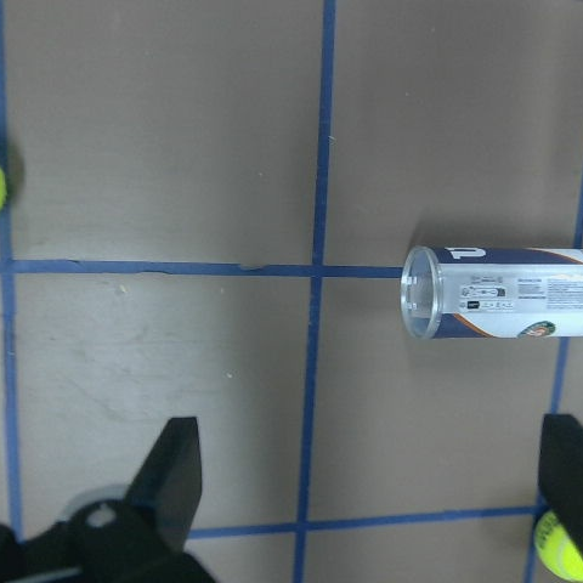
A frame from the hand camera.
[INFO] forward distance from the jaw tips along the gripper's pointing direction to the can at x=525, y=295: 28.1 centimeters
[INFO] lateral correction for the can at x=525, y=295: Right: 13.3 centimeters
